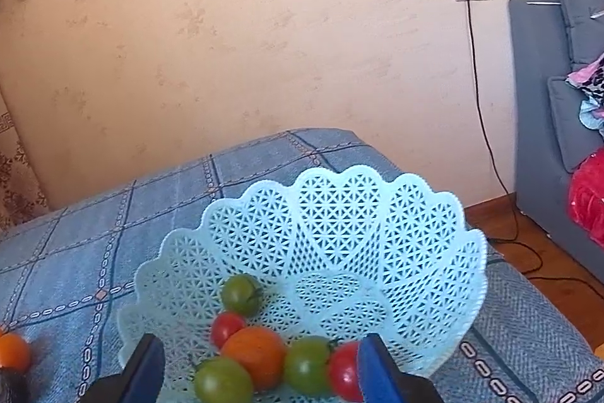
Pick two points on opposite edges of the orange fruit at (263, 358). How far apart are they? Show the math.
Physical span ~ 3.5 cm
Edges: (237, 331), (281, 377)
Apparent span = sqrt((281 - 237)**2 + (377 - 331)**2) = 64 px
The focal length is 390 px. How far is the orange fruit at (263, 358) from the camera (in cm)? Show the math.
Depth = focal length * physical span / apparent span = 390 * 3.5 / 64 = 21.3 cm
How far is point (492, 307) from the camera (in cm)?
21.1
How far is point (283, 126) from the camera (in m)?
1.140
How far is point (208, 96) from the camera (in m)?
1.069
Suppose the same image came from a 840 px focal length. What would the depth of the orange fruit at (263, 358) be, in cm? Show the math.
Depth = focal length * physical span / apparent span = 840 * 3.5 / 64 = 45.9 cm
